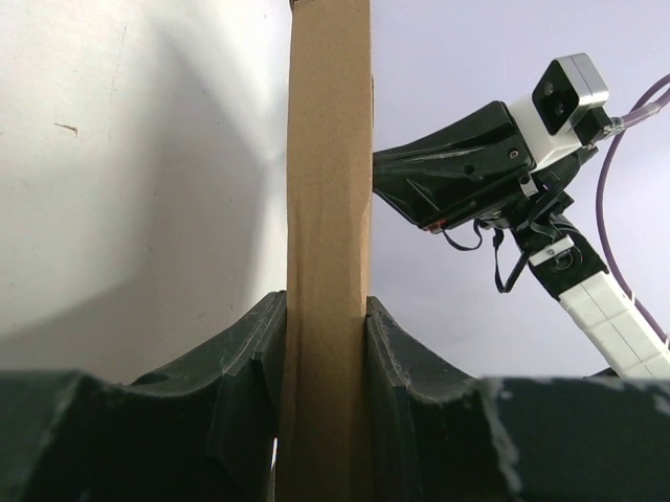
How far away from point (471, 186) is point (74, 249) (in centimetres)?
26.7

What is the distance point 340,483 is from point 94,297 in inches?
4.19

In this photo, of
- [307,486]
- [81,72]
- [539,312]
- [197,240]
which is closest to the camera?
[307,486]

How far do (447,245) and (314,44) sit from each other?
2.100 ft

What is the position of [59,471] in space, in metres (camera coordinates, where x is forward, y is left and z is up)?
(0.031, 0.021, -0.016)

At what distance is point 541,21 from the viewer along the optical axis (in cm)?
63.2

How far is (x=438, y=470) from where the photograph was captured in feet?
0.139

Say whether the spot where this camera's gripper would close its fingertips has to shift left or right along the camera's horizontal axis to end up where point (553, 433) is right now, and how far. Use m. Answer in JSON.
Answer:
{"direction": "right", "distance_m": 0.021}

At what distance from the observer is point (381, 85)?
0.701 meters

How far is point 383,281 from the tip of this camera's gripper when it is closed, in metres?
0.638

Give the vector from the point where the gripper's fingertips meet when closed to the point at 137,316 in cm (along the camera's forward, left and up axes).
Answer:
(2.2, 8.0, -1.0)

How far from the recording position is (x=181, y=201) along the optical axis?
199 mm

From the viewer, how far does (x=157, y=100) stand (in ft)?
0.578

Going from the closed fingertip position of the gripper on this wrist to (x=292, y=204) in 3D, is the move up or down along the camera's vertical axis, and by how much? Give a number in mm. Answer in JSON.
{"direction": "up", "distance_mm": 32}

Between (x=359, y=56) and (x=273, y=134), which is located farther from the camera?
(x=273, y=134)

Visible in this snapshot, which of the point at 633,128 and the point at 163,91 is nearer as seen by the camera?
the point at 163,91

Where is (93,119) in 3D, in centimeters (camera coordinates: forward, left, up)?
(14.1, 8.6, 4.7)

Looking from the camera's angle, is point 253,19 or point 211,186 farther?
point 253,19

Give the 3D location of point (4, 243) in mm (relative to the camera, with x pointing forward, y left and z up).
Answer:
(113, 94, 3)

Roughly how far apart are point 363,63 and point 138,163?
0.324 ft

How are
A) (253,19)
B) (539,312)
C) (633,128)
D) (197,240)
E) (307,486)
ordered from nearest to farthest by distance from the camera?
(307,486) → (197,240) → (253,19) → (633,128) → (539,312)

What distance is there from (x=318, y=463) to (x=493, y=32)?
0.721 m

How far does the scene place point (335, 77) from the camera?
0.452 feet

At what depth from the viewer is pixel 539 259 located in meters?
0.380

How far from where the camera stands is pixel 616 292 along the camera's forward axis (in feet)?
1.280

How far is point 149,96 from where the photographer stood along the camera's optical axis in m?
0.170

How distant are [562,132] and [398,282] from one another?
50.8 cm
